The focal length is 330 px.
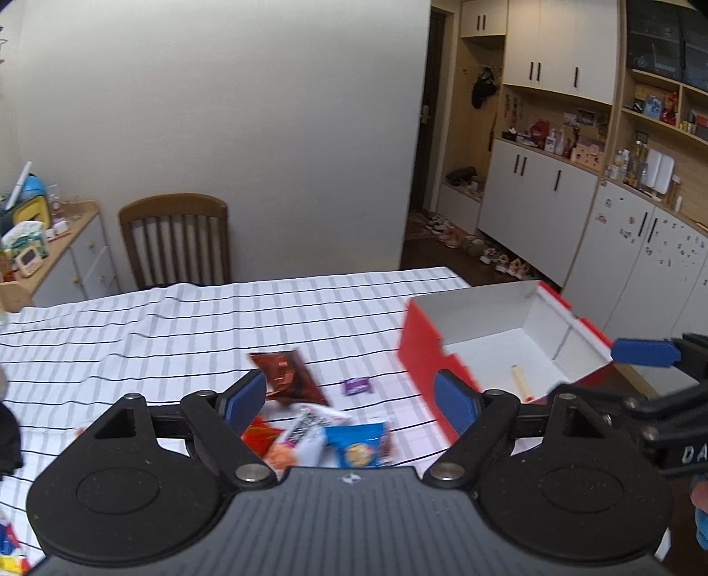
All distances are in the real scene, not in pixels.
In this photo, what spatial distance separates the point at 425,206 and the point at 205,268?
2440 mm

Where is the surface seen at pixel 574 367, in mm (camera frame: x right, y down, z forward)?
(358, 114, 433)

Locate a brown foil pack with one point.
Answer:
(286,375)

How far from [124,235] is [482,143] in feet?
9.156

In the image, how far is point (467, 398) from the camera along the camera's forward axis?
0.107m

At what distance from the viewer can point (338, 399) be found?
407 millimetres

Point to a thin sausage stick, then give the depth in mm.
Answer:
[519, 381], 438 mm

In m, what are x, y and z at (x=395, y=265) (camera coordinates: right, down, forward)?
(0.207, -0.139, 1.518)

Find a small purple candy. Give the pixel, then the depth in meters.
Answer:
(357,385), 0.424 meters

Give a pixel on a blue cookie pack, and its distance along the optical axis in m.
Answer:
(357,448), 0.300 m

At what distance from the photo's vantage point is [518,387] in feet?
1.424

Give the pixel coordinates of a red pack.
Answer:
[259,437]

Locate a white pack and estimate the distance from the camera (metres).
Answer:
[305,431], 0.314 metres

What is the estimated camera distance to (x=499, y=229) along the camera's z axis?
2284 millimetres

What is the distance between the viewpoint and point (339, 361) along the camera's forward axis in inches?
18.30

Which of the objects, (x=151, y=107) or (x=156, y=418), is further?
(x=151, y=107)

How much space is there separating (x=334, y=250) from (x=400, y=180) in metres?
0.398

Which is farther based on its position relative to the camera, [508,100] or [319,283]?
[508,100]

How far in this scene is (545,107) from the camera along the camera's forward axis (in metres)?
1.888

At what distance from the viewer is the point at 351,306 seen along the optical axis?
1.900ft

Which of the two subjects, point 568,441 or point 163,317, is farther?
point 163,317

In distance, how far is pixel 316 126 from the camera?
1.060 metres

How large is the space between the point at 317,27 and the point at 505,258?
200.8 cm
